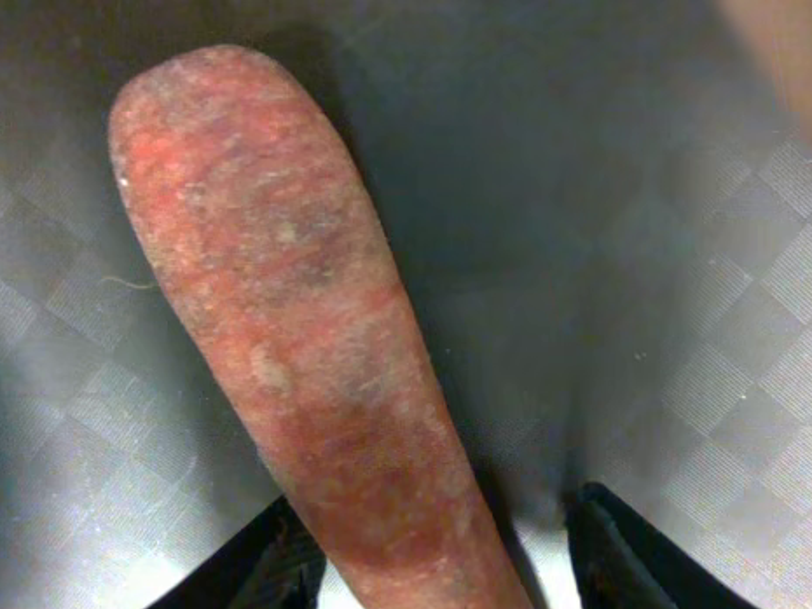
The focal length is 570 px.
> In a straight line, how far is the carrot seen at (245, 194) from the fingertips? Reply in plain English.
The carrot seen at (245, 194) lies roughly 6.0 cm from the fingertips.
